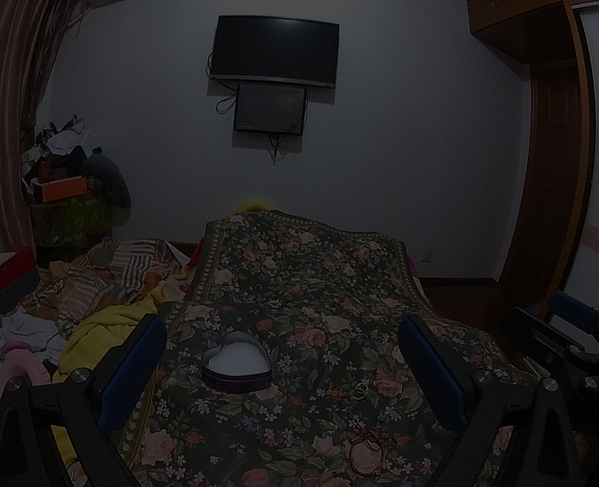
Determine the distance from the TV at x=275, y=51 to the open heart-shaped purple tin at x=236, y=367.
The distance is about 1.6 m.
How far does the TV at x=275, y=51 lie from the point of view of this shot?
1.3 m, roughly.
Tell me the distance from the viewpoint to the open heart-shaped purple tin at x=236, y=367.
The camera is 0.4 m from the open heart-shaped purple tin at x=236, y=367.
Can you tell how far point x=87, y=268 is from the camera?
Its depth is about 0.8 m.
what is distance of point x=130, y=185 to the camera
The camera is 1.5 m from point x=130, y=185.
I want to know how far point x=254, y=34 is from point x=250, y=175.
Approximately 0.9 m.
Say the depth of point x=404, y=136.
I'd say 1.6 m.
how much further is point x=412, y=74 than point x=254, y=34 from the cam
Roughly 0.2 m.
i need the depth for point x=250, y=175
That's 1.6 m.
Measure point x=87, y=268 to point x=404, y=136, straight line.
About 1.8 m apart.
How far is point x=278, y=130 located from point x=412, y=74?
Close to 1.0 m.
